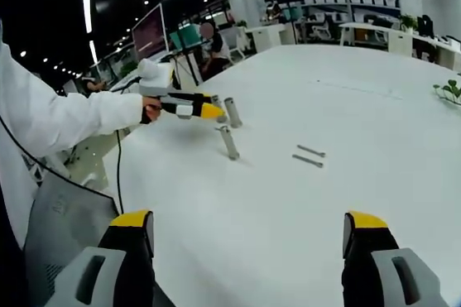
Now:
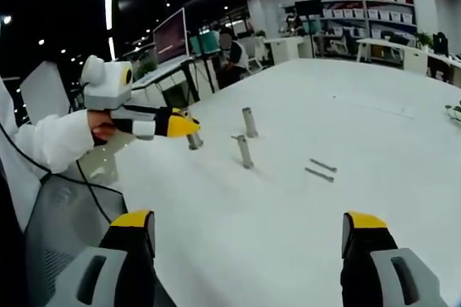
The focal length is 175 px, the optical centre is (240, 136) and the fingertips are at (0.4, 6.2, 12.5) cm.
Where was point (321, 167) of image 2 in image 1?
[309, 153]
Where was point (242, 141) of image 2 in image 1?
[225, 132]
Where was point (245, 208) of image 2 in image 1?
[233, 201]
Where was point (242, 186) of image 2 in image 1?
[230, 178]
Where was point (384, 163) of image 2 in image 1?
[374, 146]
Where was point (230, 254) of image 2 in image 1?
[223, 249]
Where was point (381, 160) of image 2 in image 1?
[371, 142]
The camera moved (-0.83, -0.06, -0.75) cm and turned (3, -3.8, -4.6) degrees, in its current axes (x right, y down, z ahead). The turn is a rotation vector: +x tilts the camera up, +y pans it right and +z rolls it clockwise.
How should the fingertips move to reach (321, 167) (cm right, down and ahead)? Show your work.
Same point in image 1: (309, 153)
Lens distortion: small
Corrected for the turn = (309, 153) rotated by (-3, 3.8, 4.6) degrees = (321, 169)
Disparity in y = 169 - 167 = 2 px, too small to triangulate
Estimated depth ≈ 26.4 cm
Right of the camera ≈ 13.4 cm
Down from the camera ≈ 5.1 cm
From the fingertips = (right, down, depth) - fingertips = (13.4, 5.1, 26.4) - (0.4, 6.2, 12.5) = (13.0, -1.1, 13.9) cm
Between the fingers? no
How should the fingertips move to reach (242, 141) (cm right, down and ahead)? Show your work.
Same point in image 1: (225, 132)
Lens distortion: small
Corrected for the turn = (225, 132) rotated by (-3, 3.8, 4.6) degrees = (237, 140)
Disparity in x = 237 - 242 = -5 px, too small to triangulate
Estimated depth ≈ 27.8 cm
Right of the camera = (x - centre x) * depth / focal length = (242 - 240) * 27.8 / 175 = 0.3 cm
Down from the camera = (y - centre y) * depth / focal length = (141 - 136) * 27.8 / 175 = 0.8 cm
From the fingertips = (right, down, depth) - fingertips = (0.3, 0.8, 27.8) - (0.4, 6.2, 12.5) = (-0.1, -5.4, 15.3) cm
Between the fingers? no
